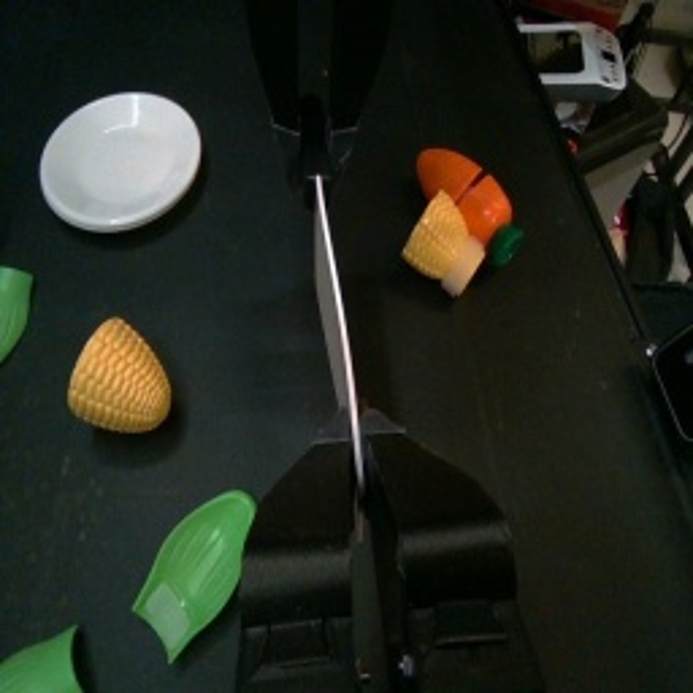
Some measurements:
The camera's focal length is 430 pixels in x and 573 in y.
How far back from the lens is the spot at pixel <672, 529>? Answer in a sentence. In this image, the depth of the spot at pixel <672, 529> is roughly 24.1 centimeters.
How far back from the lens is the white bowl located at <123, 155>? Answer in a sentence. In this image, the depth of the white bowl located at <123, 155> is roughly 32.3 centimeters.
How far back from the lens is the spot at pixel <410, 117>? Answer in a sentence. In this image, the depth of the spot at pixel <410, 117> is roughly 37.4 centimeters.
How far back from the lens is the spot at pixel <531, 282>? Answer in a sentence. In this image, the depth of the spot at pixel <531, 282> is roughly 30.9 centimeters.
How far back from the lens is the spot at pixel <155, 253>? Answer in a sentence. In this image, the depth of the spot at pixel <155, 253> is roughly 29.5 centimeters.
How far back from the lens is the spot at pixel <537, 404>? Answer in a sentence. In this image, the depth of the spot at pixel <537, 404> is roughly 26.7 centimeters.
